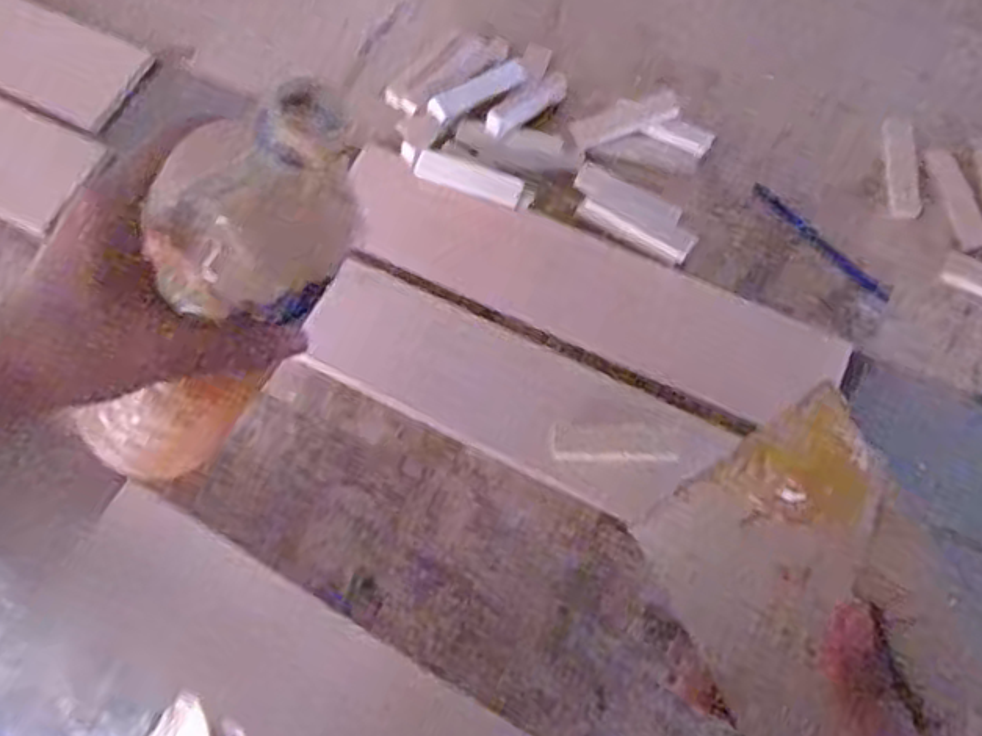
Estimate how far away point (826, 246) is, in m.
0.79
